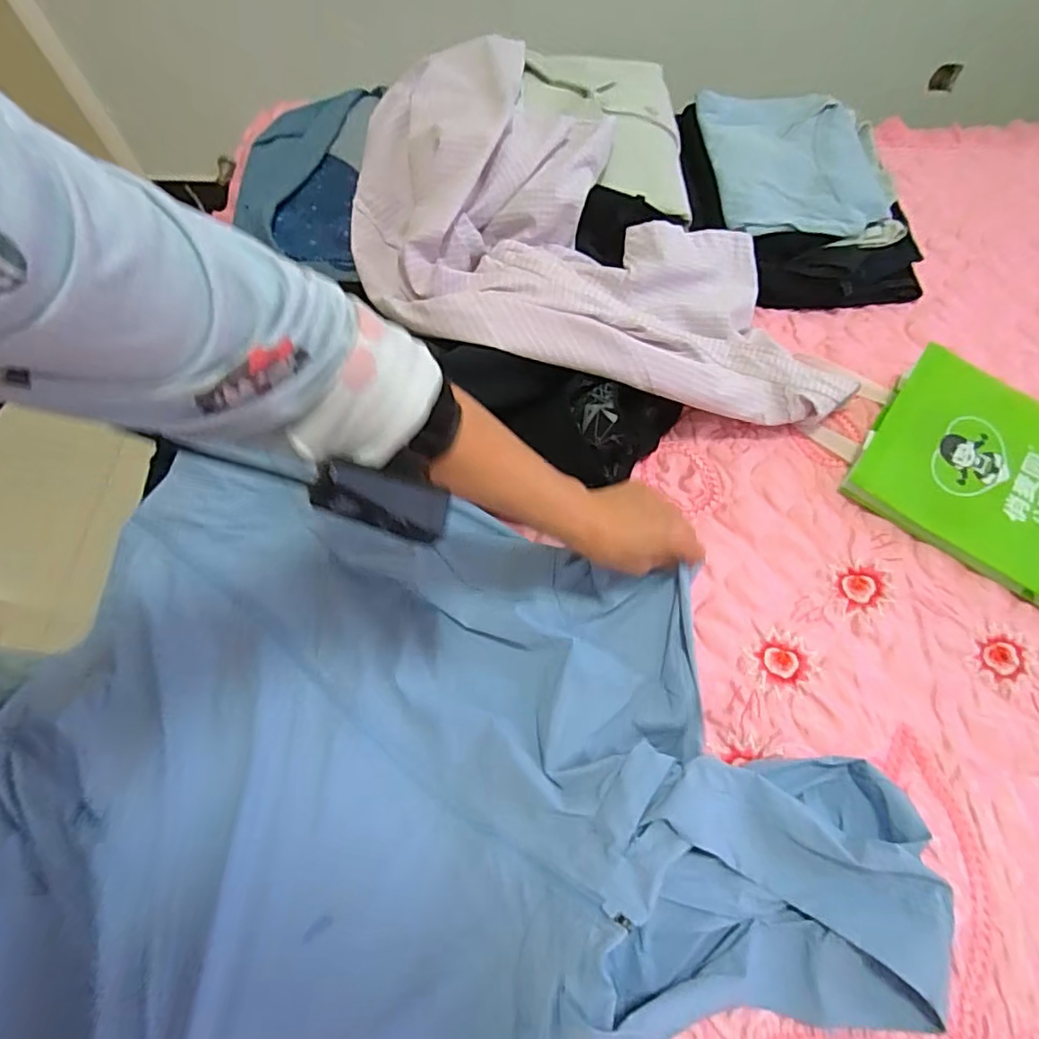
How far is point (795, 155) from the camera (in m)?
0.784
